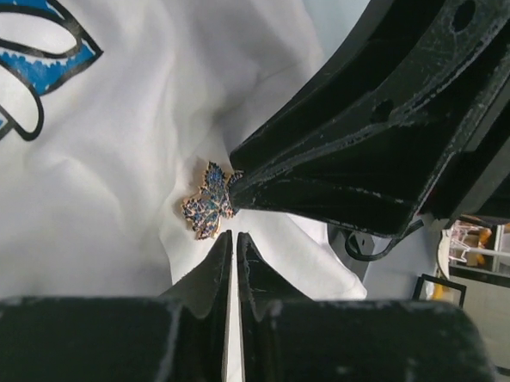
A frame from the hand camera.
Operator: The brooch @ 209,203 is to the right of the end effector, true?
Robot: No.
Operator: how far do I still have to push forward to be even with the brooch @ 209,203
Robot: About 27 mm.
